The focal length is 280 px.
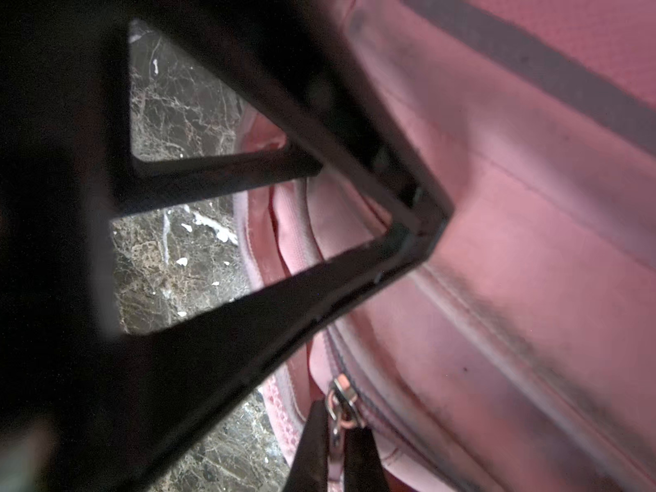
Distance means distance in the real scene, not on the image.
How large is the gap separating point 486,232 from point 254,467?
0.706ft

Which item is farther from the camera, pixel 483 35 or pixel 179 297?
pixel 179 297

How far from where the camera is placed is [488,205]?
0.065 meters

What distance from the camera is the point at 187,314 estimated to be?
0.651 feet

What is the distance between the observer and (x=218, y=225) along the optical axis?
190mm

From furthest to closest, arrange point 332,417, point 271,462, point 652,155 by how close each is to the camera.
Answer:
point 271,462, point 332,417, point 652,155

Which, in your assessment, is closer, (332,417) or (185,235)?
(332,417)

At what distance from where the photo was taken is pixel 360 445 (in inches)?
2.73

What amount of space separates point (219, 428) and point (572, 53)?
248 mm

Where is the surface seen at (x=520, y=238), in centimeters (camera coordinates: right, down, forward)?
(4.5, -0.2, 6.3)

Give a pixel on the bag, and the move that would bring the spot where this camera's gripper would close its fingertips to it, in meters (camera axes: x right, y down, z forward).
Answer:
(539, 256), offset (0.048, -0.051, -0.030)

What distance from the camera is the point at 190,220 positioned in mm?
195

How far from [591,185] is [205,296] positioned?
0.663 feet

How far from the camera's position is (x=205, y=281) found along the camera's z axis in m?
0.194

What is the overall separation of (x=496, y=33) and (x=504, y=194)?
33 mm

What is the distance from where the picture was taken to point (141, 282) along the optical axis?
206 mm

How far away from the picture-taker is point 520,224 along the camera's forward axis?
0.063 meters

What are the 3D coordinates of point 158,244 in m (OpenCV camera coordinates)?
(-0.122, 0.000, 0.202)
